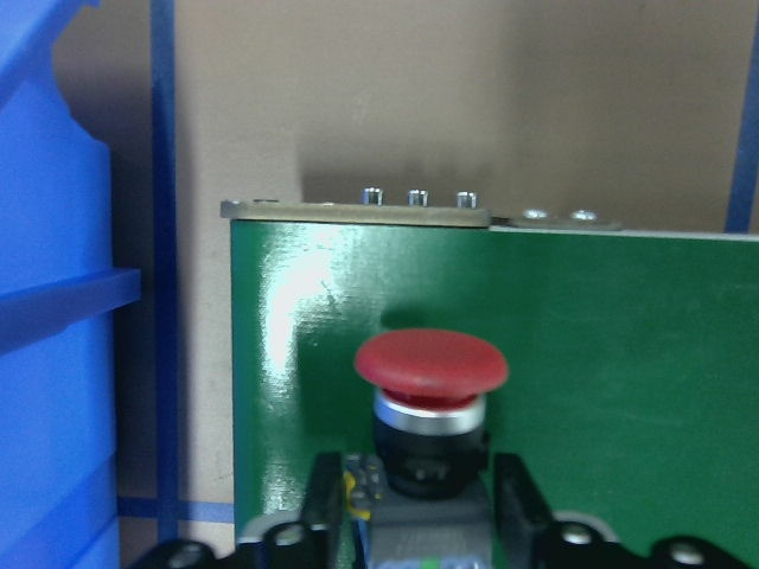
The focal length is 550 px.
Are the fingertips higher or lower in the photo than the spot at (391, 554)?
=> higher
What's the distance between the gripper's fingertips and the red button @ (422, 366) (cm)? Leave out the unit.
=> 4.3
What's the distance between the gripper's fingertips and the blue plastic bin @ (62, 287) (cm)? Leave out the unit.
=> 13.4
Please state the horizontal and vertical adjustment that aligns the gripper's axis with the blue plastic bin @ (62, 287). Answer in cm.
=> left by 11.9 and up by 5.4
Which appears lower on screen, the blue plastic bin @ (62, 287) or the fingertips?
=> the fingertips
